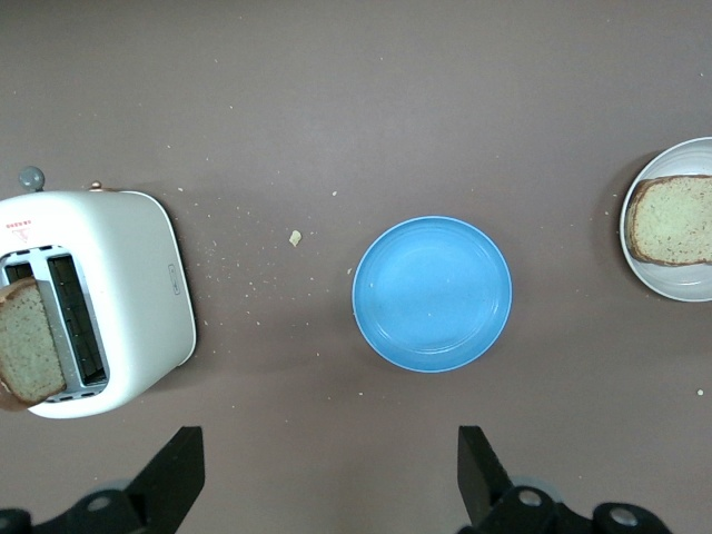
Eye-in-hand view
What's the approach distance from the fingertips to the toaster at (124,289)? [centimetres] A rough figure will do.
roughly 25 centimetres
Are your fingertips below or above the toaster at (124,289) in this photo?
below
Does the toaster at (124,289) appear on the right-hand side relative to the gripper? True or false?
false
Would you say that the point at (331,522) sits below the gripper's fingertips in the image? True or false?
true
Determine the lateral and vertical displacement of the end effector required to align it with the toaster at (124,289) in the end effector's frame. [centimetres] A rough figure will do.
22 centimetres left, 2 centimetres up
